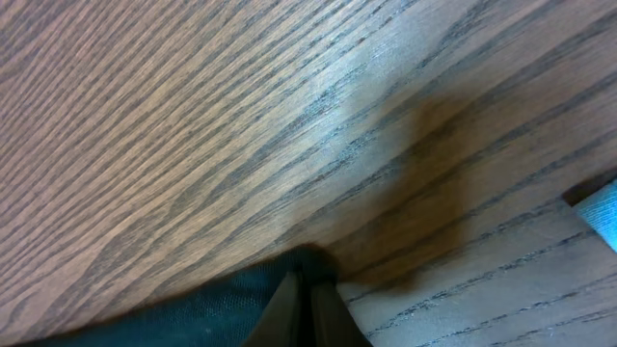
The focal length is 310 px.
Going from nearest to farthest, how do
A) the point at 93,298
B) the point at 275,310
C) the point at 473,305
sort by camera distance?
the point at 275,310 → the point at 473,305 → the point at 93,298

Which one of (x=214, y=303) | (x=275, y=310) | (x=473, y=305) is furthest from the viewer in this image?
(x=214, y=303)

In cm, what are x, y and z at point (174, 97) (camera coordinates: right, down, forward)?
(-4.6, -2.6, 10.8)

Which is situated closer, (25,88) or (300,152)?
(300,152)

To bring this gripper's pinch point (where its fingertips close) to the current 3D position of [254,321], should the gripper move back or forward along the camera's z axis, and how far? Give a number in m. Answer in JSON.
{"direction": "forward", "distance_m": 0.019}

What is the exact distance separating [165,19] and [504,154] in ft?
0.363

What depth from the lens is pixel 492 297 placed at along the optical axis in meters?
0.087

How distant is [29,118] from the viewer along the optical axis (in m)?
0.133

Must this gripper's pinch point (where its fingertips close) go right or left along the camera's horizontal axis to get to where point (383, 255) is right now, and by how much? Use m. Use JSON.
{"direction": "right", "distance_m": 0.024}

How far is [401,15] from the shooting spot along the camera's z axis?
81 millimetres

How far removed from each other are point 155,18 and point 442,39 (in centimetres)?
9.1

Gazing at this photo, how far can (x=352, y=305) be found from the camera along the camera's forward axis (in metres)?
0.101

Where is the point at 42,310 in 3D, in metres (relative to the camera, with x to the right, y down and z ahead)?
(-0.132, 0.070, 0.155)

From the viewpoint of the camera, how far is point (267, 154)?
0.100 meters

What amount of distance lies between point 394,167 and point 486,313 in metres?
0.049

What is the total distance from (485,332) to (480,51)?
0.077m

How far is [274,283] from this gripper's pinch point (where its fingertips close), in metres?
0.018

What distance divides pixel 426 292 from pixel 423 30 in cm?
7.4

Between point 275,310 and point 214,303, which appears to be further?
point 214,303

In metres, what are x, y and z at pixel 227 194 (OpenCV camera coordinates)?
(-0.027, 0.008, 0.108)

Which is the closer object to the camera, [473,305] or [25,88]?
[473,305]

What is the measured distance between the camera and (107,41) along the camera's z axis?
0.112m

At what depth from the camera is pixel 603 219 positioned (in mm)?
72

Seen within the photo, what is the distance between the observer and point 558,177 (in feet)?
0.251

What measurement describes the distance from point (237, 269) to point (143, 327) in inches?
2.36

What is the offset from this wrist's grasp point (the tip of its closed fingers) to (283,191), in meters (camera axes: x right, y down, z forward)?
(-0.007, -0.029, 0.006)

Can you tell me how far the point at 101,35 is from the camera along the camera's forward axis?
0.370 feet
